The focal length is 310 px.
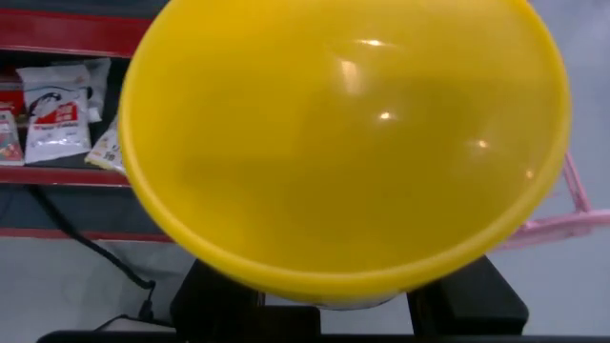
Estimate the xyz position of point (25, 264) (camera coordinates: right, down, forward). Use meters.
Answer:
(-0.946, 0.310, 1.056)

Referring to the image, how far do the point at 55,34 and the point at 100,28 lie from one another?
0.053 m

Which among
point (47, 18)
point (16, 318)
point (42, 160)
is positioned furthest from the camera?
point (16, 318)

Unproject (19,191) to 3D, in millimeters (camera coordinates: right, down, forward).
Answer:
(-985, 66, 1077)

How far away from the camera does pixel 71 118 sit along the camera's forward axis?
71.1 centimetres

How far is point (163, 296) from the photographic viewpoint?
104.8 cm

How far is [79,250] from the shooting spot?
3.539 ft

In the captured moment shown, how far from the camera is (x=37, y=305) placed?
101.6cm

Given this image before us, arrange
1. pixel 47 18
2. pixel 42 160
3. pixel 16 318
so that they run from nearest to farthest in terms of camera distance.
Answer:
pixel 47 18 < pixel 42 160 < pixel 16 318

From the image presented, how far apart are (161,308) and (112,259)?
0.240 meters

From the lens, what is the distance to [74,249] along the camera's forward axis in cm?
107.9

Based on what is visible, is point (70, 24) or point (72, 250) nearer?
point (70, 24)

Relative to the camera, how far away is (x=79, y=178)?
72.0cm

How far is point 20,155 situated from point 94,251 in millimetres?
499

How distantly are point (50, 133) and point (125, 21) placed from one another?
53.8 cm

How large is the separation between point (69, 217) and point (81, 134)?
510 mm

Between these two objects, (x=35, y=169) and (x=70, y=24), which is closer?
(x=70, y=24)

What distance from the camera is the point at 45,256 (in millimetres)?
1067

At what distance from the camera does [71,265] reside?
3.489 ft

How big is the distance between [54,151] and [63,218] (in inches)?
18.87

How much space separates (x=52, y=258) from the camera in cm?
106.6

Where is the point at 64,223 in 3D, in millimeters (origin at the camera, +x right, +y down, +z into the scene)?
(-812, 171, 1051)

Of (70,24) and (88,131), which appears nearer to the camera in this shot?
(70,24)
